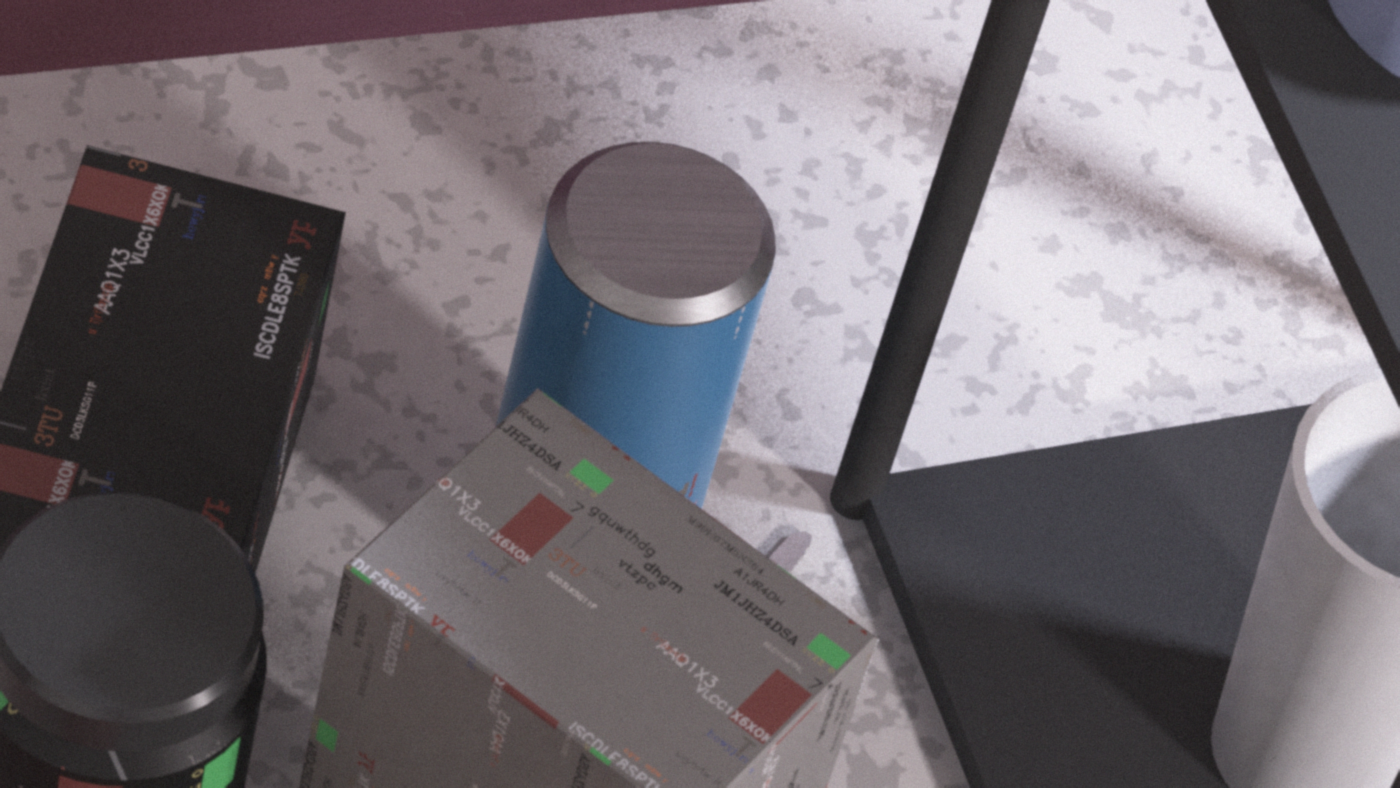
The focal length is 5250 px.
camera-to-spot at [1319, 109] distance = 1051 mm
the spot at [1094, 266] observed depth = 1380 mm
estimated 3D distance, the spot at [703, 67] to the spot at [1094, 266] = 117 mm
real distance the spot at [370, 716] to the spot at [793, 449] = 242 mm
